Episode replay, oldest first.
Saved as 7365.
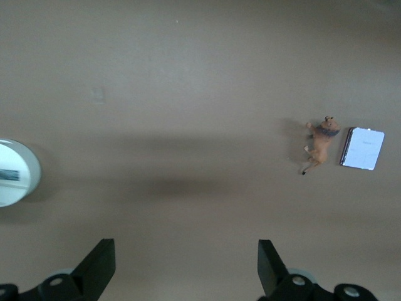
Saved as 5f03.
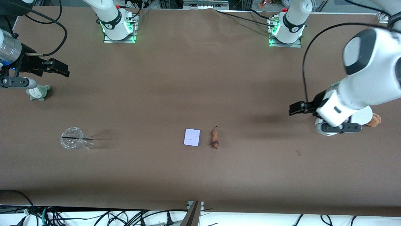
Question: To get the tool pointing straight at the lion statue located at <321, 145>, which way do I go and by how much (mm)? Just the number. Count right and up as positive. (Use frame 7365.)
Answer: +239, +51

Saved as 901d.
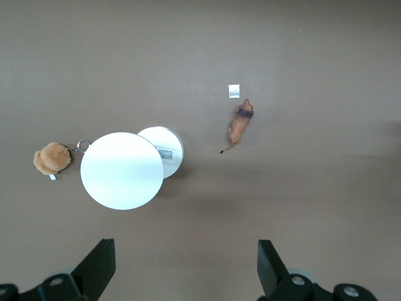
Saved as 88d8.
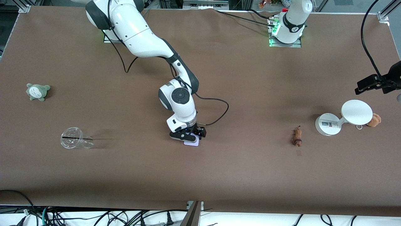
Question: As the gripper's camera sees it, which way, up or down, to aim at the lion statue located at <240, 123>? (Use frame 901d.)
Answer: up

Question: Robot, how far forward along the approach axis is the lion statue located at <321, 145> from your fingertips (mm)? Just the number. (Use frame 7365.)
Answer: 308

